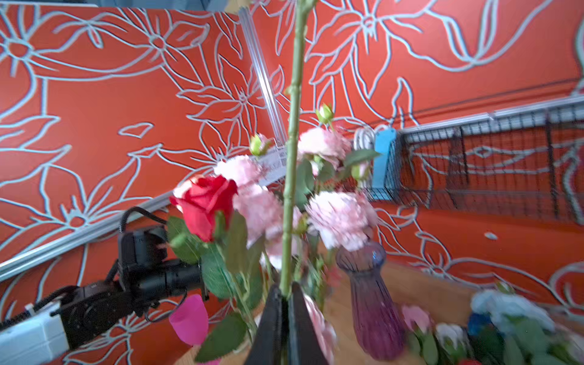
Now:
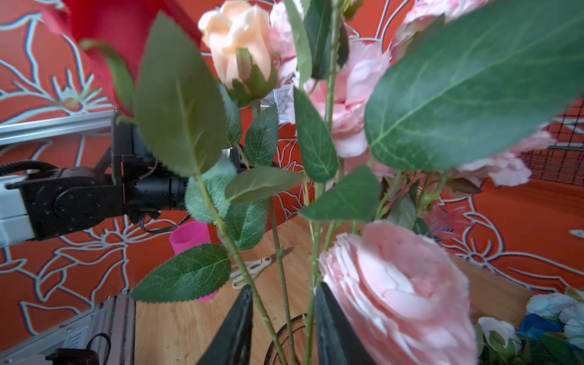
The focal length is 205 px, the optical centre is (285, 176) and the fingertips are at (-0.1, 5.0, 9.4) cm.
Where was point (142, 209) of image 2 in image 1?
[145, 303]
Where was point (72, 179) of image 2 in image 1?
[94, 296]
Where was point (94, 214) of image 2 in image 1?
[111, 318]
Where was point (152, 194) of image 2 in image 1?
[152, 289]
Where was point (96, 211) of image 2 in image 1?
[112, 315]
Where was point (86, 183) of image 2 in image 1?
[104, 296]
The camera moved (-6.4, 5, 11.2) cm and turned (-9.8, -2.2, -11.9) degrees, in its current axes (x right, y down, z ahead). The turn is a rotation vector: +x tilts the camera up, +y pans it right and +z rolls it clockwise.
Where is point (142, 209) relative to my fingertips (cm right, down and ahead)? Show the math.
Same point in image 1: (145, 303)
Lens distortion: small, but non-square pixels can throw off triangulation
Depth by eye ≈ 27.4 cm
Right of the camera ≈ -19.1 cm
Down from the camera ≈ 4.2 cm
Offset = (right, down, depth) - fingertips = (-19.1, 4.2, 27.4) - (-0.1, 5.0, 9.4) = (-19.0, -0.8, 18.0) cm
Between the fingers? no
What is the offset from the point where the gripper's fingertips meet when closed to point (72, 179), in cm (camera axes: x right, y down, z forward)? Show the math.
Same point in image 1: (94, 296)
Lens distortion: small, but non-square pixels can throw off triangulation
Depth by eye ≈ 21.6 cm
Right of the camera = (x - centre x) * depth / focal length = (72 - 285) * 21.6 / 205 = -22.4 cm
Down from the camera = (y - centre y) * depth / focal length = (179 - 176) * 21.6 / 205 = 0.3 cm
Offset = (right, down, depth) - fingertips = (-22.4, 0.3, 21.6) - (-0.1, 5.0, 9.4) = (-22.3, -4.7, 12.2) cm
Between the fingers? no
